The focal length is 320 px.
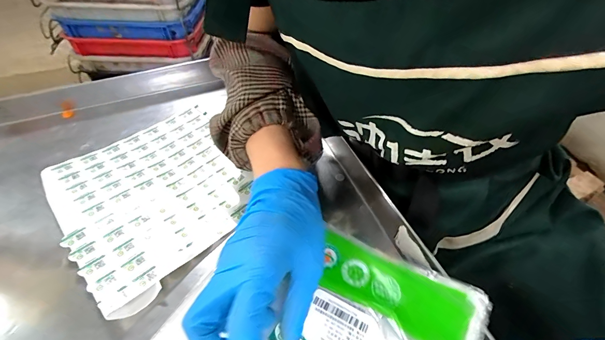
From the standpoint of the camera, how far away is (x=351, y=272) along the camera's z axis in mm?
280

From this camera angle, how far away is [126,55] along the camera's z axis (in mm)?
1535

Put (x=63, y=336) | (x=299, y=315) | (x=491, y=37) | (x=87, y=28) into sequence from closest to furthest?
(x=491, y=37)
(x=299, y=315)
(x=63, y=336)
(x=87, y=28)

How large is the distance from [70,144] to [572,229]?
627 millimetres

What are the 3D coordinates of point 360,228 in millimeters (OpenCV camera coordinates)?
(76, 76, 413)

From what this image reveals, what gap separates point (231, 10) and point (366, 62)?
94 mm

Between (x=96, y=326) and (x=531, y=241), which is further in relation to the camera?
(x=531, y=241)

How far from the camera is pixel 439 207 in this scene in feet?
1.098

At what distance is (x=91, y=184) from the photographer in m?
0.356

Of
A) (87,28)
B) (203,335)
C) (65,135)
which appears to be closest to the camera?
(203,335)

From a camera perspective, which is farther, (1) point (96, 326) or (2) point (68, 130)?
(2) point (68, 130)

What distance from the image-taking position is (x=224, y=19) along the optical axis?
0.683 ft

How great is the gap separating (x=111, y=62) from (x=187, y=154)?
61.13 inches

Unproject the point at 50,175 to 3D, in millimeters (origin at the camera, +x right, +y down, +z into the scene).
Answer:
(-288, 6, 363)

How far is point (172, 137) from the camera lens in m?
0.428

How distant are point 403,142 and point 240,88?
15.6cm

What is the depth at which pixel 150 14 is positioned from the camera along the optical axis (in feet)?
5.107

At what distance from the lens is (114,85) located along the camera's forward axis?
18.30 inches

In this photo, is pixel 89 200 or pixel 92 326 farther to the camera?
pixel 89 200

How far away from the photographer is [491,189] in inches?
13.47

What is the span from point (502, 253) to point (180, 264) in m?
0.358

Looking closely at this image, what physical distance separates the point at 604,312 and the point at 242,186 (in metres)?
0.403

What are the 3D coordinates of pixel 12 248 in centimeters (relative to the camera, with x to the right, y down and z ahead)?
(-29.9, 8.1, 32.7)
